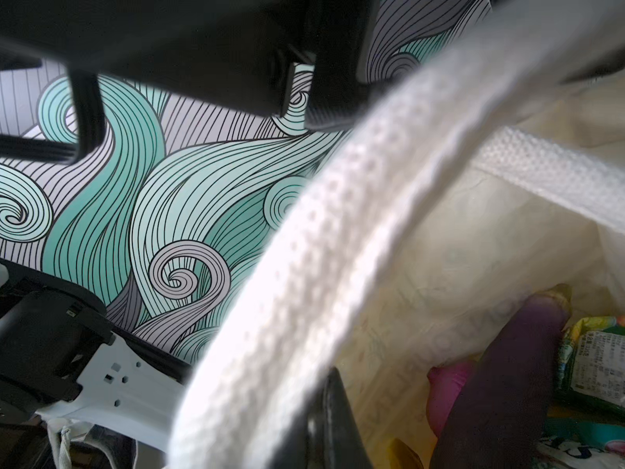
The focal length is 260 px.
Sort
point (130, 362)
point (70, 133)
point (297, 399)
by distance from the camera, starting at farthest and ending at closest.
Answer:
point (70, 133)
point (130, 362)
point (297, 399)

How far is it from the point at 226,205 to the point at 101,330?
33.6cm

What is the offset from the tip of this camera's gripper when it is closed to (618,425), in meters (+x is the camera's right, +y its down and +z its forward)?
(0.207, 0.072, 0.082)

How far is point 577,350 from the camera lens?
0.689 feet

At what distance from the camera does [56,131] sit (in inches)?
17.39

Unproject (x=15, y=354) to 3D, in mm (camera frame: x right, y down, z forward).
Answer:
(-230, 87, 207)

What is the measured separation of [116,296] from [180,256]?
169 mm

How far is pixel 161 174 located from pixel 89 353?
0.346 meters

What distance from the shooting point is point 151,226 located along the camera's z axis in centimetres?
54.4

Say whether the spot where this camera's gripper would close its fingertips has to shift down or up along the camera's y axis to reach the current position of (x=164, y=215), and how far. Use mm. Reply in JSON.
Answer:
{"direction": "up", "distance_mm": 86}

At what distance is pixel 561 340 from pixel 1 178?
0.800 m

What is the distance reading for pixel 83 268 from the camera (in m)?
0.552

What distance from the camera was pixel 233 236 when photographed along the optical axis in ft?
1.930

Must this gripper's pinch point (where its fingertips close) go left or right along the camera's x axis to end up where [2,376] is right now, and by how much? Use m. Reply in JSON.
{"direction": "left", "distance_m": 0.230}

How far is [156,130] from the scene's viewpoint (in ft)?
1.558

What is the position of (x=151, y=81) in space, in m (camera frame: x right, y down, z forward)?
(-0.028, -0.025, 0.045)

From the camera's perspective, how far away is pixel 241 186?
54.7 centimetres

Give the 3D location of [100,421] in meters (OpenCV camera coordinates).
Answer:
(-0.201, 0.166, 0.252)

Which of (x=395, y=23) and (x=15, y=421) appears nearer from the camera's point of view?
(x=15, y=421)

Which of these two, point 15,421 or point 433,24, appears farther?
point 433,24

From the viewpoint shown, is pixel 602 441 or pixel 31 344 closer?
pixel 602 441

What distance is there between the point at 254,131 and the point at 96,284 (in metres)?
0.461

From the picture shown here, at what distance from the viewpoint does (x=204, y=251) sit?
58.9cm

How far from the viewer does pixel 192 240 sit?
0.574 m

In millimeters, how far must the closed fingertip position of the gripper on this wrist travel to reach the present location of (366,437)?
185

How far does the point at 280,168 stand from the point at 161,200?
0.803 ft

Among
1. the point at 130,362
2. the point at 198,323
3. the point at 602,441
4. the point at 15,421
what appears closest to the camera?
the point at 602,441
